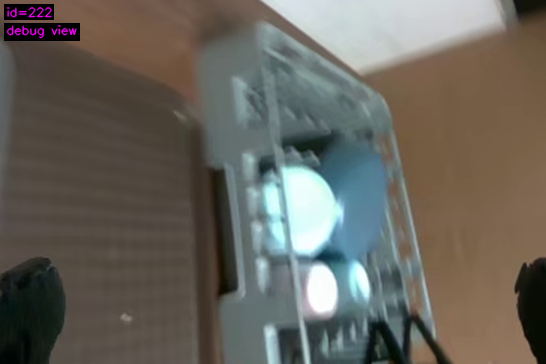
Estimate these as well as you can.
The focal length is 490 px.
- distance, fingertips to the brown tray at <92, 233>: 14.9 in
